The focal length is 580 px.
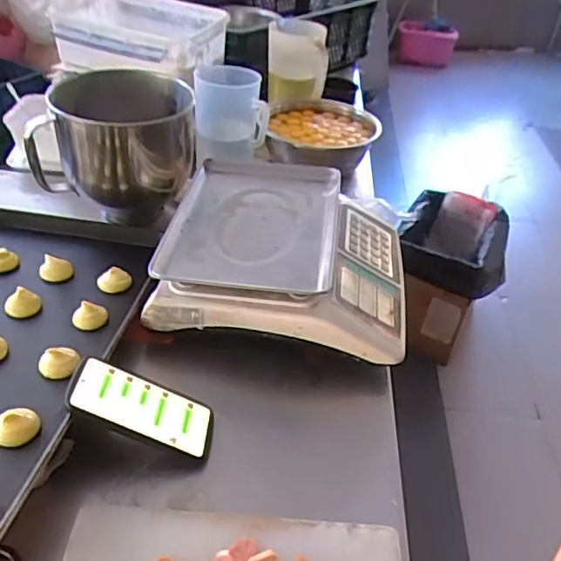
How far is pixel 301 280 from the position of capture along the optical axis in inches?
29.48

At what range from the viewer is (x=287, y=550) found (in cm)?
58.1

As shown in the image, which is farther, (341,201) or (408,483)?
(408,483)

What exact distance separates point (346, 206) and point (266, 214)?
0.567ft

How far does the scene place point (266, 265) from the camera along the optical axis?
78.2 cm

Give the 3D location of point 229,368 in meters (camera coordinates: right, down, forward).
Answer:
(-0.071, 0.123, 0.810)

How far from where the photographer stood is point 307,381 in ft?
2.649

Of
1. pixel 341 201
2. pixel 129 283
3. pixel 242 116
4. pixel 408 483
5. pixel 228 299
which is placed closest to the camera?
pixel 228 299

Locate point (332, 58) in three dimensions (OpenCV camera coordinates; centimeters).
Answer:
(17.9, -76.5, 201.1)

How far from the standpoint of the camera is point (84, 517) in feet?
1.936

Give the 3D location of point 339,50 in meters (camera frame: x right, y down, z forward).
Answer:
(0.209, -0.818, 2.067)

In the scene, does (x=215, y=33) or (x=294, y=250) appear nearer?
(x=294, y=250)

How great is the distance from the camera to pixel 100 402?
25.24 inches

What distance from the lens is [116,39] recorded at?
1.256 metres

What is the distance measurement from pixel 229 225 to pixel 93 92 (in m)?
0.352

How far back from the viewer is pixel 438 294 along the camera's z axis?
6.383 ft

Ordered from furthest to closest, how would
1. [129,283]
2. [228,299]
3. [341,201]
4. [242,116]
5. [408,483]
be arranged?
[408,483]
[242,116]
[341,201]
[129,283]
[228,299]

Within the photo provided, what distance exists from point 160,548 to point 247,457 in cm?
15.2

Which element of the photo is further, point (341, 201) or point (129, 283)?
point (341, 201)

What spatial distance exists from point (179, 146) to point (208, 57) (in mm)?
423

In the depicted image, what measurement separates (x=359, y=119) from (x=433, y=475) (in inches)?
46.31

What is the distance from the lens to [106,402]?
2.120ft

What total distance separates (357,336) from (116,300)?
36.0 cm
